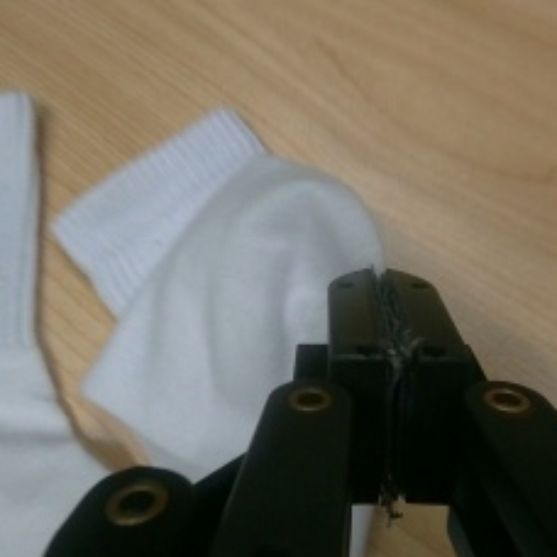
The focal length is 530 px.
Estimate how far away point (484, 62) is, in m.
0.185
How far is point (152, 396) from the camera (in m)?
0.136
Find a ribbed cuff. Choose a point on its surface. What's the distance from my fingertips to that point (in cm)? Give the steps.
Where the fingertips would meet: pixel (366, 323), depth ≈ 11.2 cm
Ribbed cuff: pixel (118, 230), depth ≈ 16.9 cm
Ahead = object depth - fingertip depth = 16.9 - 11.2 = 5.7 cm
Right of the fingertips ≈ -7.4 cm
Down from the fingertips ≈ -2.6 cm
Straight-line distance = √(ahead² + right² + down²) = √(5.7² + (-7.4)² + (-2.6)²) = 9.7 cm
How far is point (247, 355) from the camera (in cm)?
12.9
